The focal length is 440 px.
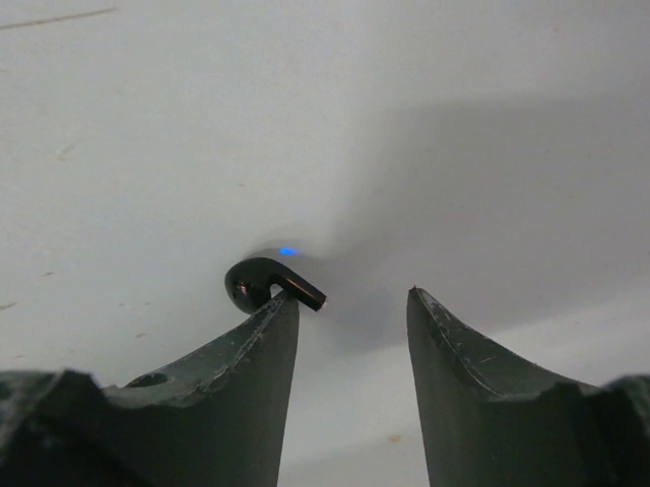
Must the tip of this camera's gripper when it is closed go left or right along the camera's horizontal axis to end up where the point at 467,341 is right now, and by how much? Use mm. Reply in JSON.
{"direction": "right", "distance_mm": 22}

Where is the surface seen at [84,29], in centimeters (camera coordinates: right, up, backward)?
(-5.1, 4.6, -9.6)

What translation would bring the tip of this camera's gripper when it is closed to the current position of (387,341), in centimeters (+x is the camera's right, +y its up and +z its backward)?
(1.7, -2.2, -2.8)

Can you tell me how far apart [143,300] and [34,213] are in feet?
0.12

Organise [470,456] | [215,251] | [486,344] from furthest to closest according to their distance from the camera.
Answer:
[215,251] > [486,344] > [470,456]

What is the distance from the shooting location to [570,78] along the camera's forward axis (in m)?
0.13

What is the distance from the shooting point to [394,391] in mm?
197

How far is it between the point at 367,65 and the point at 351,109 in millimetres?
12

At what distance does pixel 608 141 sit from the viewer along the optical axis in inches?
5.99

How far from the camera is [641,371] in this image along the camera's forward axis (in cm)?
25.8

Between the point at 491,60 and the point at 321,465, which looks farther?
the point at 321,465

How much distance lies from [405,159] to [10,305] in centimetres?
12.1

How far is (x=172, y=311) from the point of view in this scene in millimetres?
141

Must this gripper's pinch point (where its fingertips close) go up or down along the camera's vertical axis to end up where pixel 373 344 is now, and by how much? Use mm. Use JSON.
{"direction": "down", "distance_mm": 23}

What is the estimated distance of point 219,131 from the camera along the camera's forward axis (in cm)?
11.5

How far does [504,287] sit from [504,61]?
9.3 centimetres

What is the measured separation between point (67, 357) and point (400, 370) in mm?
126

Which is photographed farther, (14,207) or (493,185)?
(493,185)

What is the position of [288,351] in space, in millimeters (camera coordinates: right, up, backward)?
(-10, -31, -126)

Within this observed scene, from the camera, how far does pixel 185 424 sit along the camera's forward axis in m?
0.05

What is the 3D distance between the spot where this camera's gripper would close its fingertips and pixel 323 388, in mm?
54

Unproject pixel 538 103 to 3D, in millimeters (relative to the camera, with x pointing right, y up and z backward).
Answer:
(69, 45, -136)

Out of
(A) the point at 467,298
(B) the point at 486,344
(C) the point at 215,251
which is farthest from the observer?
(A) the point at 467,298

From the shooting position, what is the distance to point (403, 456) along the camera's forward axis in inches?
9.05

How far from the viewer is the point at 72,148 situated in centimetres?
10.8
